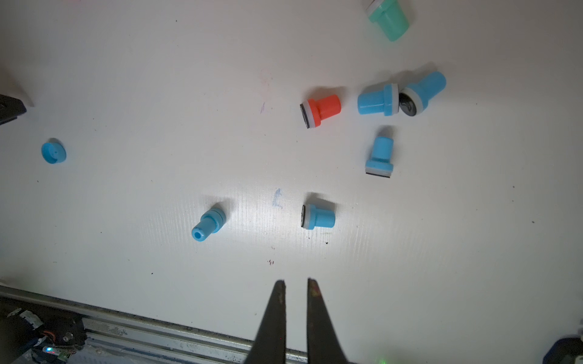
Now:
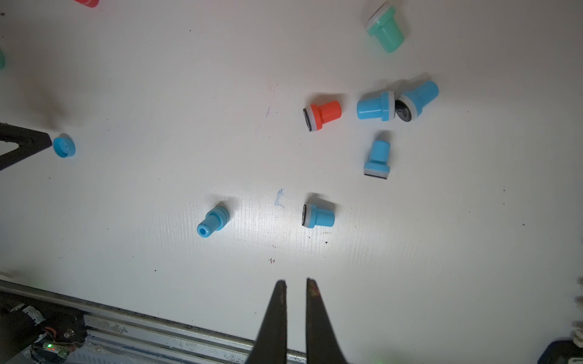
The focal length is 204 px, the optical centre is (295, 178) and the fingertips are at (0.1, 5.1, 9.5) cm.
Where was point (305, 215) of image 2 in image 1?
[304, 217]
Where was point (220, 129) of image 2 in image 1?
[212, 127]
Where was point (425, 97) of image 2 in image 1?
[431, 89]
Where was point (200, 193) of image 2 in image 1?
[194, 194]
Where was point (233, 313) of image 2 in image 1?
[232, 314]
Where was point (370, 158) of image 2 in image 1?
[372, 155]
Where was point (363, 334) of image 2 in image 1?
[364, 331]
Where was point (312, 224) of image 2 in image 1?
[311, 225]
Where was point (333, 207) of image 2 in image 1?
[333, 207]
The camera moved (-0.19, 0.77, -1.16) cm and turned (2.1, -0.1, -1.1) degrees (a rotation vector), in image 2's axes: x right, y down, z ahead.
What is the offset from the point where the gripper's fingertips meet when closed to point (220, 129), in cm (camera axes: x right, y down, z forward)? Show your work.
Same point in image 1: (212, 127)
Lens distortion: small
Corrected for the turn = (212, 127) rotated by (-2.1, 0.1, 1.1) degrees = (214, 133)
Disparity in x = 214 - 220 = -6 px, too small to triangulate
Depth by eye ≈ 24.5 cm
Right of the camera ≈ -9.1 cm
Down from the camera ≈ -5.6 cm
Offset = (right, down, depth) - fingertips = (-9.1, -5.6, 24.5) - (0.1, 5.1, 9.5) = (-9.2, -10.7, 15.0) cm
Between the fingers? no
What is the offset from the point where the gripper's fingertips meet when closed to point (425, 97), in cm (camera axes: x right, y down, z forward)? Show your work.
Same point in image 1: (431, 89)
Lens distortion: small
Corrected for the turn = (431, 89) rotated by (-2.1, 0.1, 1.1) degrees = (431, 100)
Disparity in x = 431 - 425 = 6 px, too small to triangulate
Depth by eye ≈ 19.5 cm
Right of the camera ≈ 12.4 cm
Down from the camera ≈ -7.2 cm
Offset = (right, down, depth) - fingertips = (12.4, -7.2, 19.5) - (0.1, 5.1, 9.5) = (12.3, -12.3, 10.0) cm
Between the fingers? no
